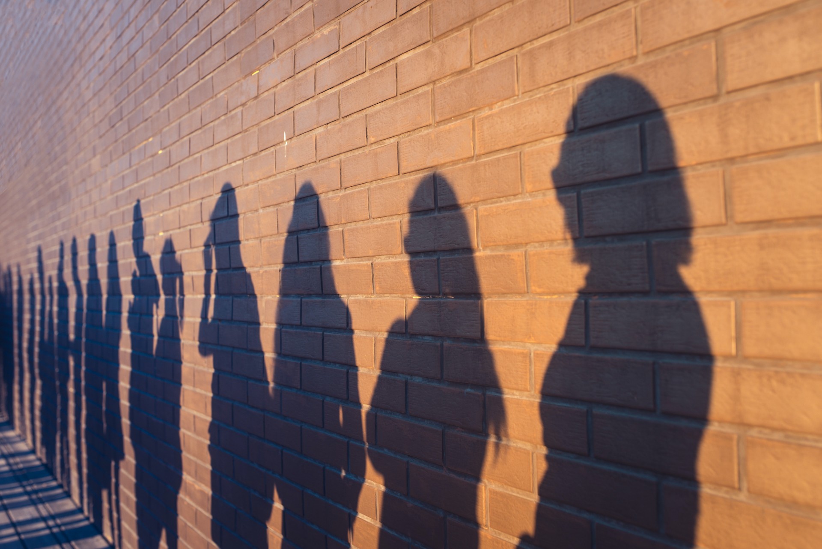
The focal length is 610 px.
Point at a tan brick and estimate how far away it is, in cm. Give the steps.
Pixel: (655, 204)
Edges: (583, 214), (722, 195)
Apparent size = √((722 − 583)² + (214 − 195)²) = 140 px
Physical size ≈ 17.8 cm
Depth = focal length × physical size ÷ apparent size = 610 × 17.8 ÷ 140 = 77.6 cm
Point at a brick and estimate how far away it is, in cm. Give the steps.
Pixel: (668, 448)
Edges: (594, 431), (737, 463)
Apparent size = √((737 − 594)² + (463 − 431)²) = 147 px
Physical size ≈ 18.2 cm
Depth = focal length × physical size ÷ apparent size = 610 × 18.2 ÷ 147 = 75.5 cm
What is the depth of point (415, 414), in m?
1.07
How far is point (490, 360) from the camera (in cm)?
95.7
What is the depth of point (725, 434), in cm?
72.6
